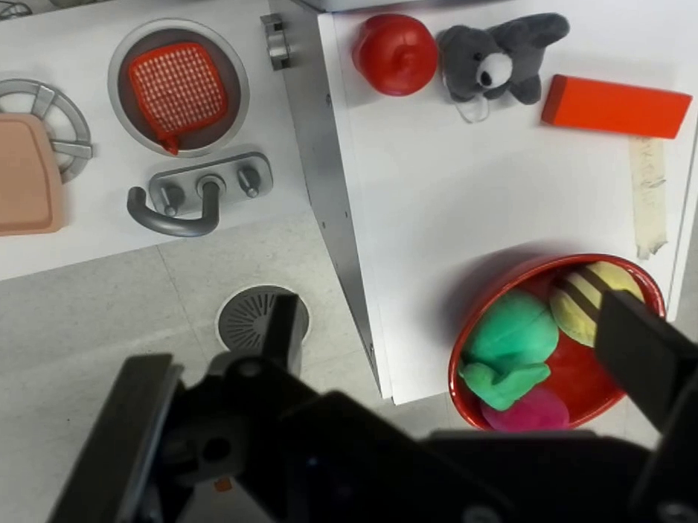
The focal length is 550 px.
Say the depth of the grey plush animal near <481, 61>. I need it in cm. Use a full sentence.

Measured from the camera, the grey plush animal near <481, 61> is 29.1 centimeters away.

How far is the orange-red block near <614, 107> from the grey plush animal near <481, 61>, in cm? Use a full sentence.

Taking depth into account, the orange-red block near <614, 107> and the grey plush animal near <481, 61> are 11.2 centimeters apart.

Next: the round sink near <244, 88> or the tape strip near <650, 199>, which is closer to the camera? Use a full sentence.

Comparing the round sink near <244, 88> with the tape strip near <650, 199>, the nearer to the camera is the tape strip.

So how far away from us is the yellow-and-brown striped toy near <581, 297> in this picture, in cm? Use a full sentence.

The yellow-and-brown striped toy near <581, 297> is at a depth of 32.9 centimeters.

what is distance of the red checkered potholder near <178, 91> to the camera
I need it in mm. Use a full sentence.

From the viewpoint of this photo, the red checkered potholder near <178, 91> is 685 millimeters away.

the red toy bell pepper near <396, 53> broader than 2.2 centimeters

Yes.

